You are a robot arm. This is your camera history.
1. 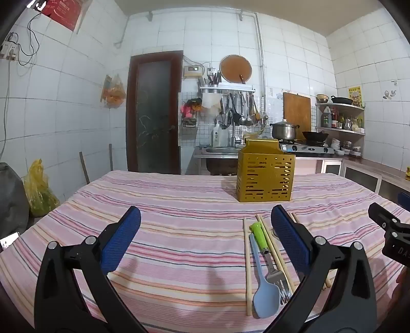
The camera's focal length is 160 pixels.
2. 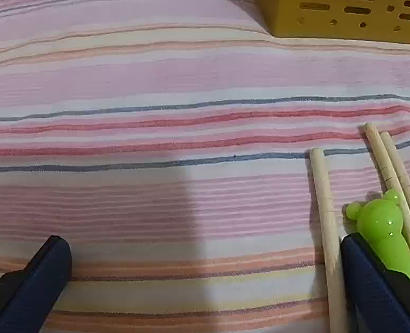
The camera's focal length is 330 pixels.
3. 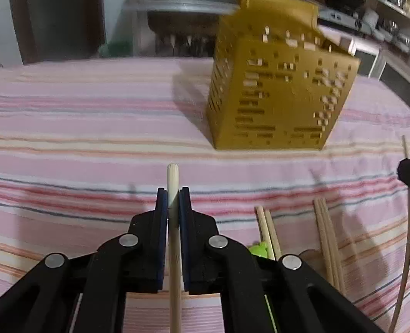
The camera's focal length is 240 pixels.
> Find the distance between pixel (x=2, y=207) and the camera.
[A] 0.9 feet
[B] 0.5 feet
B
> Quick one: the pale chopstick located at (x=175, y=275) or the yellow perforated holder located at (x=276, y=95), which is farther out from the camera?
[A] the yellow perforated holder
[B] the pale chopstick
A
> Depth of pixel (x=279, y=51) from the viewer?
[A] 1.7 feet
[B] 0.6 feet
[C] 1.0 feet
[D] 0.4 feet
B
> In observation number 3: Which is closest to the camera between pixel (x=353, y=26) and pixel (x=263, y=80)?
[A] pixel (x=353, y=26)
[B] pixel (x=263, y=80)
B
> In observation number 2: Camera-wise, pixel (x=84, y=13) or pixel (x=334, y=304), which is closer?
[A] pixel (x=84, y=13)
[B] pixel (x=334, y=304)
B
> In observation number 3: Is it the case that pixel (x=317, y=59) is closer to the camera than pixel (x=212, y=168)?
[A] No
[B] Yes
B
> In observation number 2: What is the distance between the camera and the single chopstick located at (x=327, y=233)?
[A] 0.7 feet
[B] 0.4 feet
B
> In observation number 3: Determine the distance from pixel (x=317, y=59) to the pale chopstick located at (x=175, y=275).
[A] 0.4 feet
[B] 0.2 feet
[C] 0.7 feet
C
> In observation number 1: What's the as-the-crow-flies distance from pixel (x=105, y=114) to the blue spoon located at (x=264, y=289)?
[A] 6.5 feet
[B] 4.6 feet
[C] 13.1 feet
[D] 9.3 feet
A
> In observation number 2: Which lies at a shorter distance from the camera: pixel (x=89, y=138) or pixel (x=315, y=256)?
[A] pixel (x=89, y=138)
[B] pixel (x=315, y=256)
B
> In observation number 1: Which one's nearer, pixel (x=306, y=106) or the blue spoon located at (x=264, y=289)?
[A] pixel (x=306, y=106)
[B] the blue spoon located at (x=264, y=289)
B
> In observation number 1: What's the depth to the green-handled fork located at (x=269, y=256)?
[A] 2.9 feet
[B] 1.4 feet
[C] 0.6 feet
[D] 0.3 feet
C
